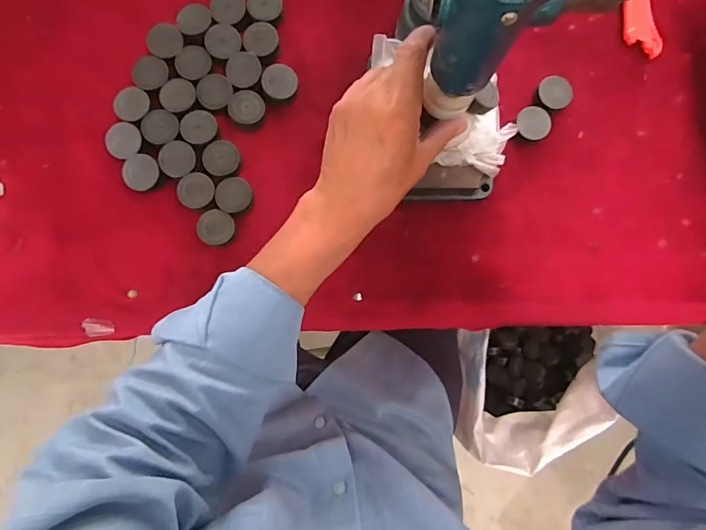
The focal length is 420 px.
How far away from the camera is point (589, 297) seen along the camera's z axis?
0.392 metres

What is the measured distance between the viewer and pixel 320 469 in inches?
15.42

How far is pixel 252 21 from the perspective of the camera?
1.329 feet

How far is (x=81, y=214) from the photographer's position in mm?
397

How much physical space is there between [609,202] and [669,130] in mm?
92

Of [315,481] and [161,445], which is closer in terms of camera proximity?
[161,445]

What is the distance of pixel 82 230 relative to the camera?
398 mm

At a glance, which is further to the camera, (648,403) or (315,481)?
(315,481)

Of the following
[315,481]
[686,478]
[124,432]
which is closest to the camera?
[686,478]

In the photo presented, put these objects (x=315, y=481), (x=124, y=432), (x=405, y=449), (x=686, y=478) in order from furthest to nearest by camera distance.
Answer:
(x=405, y=449), (x=315, y=481), (x=124, y=432), (x=686, y=478)

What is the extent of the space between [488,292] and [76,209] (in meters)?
0.394

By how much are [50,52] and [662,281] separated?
0.609 meters

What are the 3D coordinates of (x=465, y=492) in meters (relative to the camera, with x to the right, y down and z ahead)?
(0.290, 0.589, 1.098)

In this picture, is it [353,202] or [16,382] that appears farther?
[16,382]

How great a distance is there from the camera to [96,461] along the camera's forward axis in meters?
0.255

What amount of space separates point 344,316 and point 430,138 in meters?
0.175

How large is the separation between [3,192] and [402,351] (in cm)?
47.0

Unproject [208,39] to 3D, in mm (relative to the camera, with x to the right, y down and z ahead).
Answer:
(-135, -211, 398)

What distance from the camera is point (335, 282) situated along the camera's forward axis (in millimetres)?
395

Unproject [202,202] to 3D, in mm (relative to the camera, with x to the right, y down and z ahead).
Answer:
(-137, -57, 385)

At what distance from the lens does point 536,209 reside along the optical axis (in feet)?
1.334

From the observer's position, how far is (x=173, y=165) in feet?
1.266

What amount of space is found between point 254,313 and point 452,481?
14.92 inches
